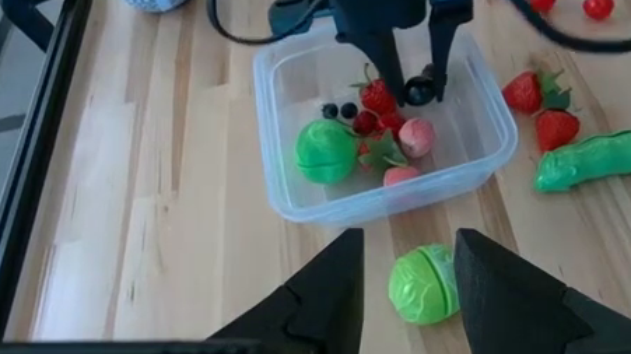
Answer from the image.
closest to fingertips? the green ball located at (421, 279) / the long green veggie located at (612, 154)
green ball

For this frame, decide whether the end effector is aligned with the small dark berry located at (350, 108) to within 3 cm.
no

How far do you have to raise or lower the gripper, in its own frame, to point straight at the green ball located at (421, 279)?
down: 10.7 cm

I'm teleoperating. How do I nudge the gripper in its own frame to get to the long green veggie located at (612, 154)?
right: 15.7 cm; down: 4.2 cm; forward: 21.3 cm

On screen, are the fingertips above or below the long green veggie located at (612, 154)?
below

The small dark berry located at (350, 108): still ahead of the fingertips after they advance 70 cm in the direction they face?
no

